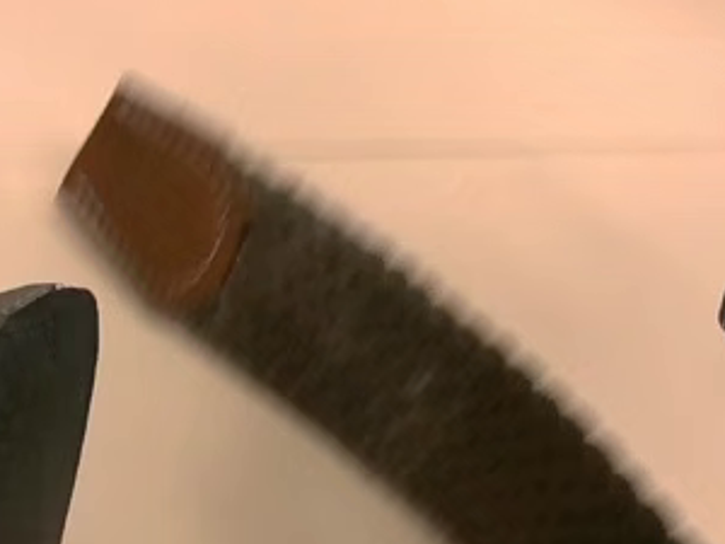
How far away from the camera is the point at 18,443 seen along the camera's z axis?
0.08 m

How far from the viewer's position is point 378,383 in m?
0.14

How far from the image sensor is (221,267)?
0.492 feet

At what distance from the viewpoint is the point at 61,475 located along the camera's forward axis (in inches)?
3.52

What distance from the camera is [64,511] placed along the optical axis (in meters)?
0.09

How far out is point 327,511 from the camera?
0.463 feet

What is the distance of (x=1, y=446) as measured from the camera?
7.2 cm
